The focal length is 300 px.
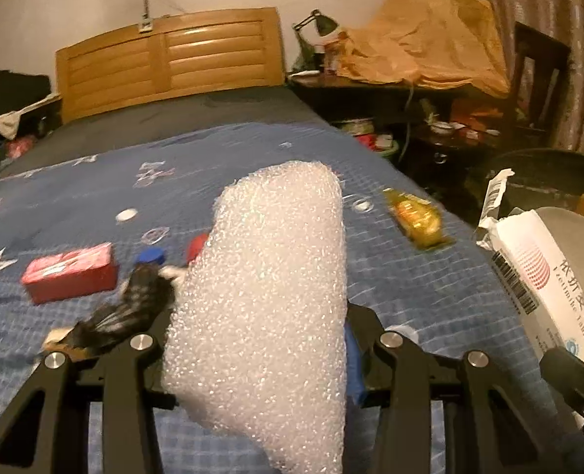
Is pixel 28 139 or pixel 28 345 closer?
pixel 28 345

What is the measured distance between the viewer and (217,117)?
1090 millimetres

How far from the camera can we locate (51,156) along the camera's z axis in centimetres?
90.0

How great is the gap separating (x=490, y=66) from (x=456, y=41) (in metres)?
0.218

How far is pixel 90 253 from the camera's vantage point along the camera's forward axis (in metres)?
0.324

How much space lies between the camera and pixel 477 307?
25.8 centimetres

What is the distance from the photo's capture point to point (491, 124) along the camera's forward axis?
1.124 metres

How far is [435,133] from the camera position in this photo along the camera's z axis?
1.034m

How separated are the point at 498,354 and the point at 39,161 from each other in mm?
1443

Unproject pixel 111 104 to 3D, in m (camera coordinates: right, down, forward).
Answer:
(-1.134, -0.827, 1.511)

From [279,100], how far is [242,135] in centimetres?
62.5

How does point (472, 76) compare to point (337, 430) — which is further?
point (472, 76)

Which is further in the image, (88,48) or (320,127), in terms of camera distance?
(88,48)

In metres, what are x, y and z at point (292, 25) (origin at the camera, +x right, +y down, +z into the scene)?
(0.029, -1.306, 1.530)

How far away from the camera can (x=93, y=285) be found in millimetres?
309

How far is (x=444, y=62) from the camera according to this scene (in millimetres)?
1176

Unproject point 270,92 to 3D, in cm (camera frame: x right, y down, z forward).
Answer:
(-10.7, -77.5, 148.0)

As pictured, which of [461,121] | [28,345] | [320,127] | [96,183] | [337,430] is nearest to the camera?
[337,430]

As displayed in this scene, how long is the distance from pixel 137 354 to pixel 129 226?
0.450 metres

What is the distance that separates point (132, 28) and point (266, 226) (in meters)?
2.000

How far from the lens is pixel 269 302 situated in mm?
89

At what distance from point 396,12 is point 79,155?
6.014ft

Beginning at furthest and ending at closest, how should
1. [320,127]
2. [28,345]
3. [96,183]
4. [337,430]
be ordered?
[320,127] > [96,183] > [28,345] > [337,430]
